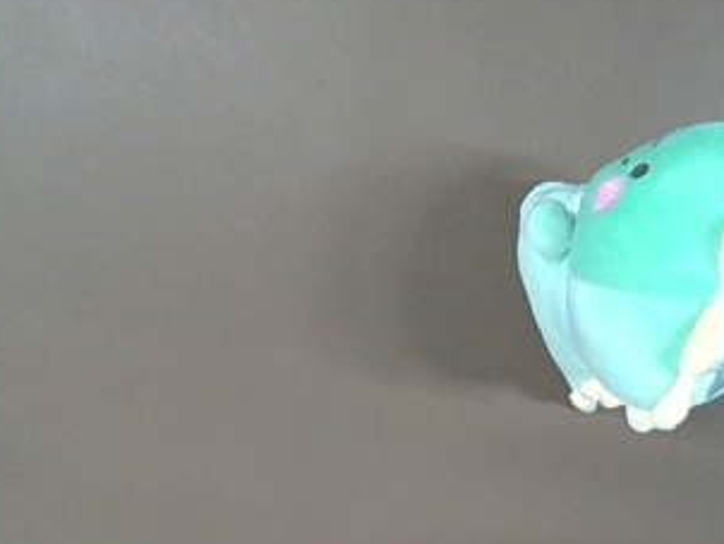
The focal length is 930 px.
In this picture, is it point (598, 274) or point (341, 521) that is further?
point (341, 521)

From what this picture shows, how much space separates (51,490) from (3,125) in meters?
0.227

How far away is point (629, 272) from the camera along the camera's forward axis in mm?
392

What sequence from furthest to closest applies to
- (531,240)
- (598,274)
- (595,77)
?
1. (595,77)
2. (531,240)
3. (598,274)

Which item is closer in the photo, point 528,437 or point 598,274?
point 598,274

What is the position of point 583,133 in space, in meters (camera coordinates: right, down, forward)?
(0.127, -0.078, 0.548)

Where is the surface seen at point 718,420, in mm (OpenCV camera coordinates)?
(217, 91, 560)

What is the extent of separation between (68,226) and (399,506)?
0.266 metres

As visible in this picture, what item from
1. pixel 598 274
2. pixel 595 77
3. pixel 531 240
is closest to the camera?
pixel 598 274

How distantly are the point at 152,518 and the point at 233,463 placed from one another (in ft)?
0.217

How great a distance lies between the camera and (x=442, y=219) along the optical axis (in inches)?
21.86

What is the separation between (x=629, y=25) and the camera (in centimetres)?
54.1

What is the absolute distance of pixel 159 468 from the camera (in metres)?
0.577

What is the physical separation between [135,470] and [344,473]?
0.436ft

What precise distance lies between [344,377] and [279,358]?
0.041m

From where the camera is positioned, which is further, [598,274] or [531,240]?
[531,240]

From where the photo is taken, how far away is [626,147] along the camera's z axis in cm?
54.7

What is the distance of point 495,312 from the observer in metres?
0.559

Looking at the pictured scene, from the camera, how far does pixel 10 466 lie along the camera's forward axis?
0.581 meters

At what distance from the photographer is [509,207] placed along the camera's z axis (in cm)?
55.3

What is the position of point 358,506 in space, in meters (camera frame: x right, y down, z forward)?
(-0.002, 0.149, 0.574)

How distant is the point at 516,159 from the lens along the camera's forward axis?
551 mm

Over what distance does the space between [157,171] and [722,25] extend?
333mm
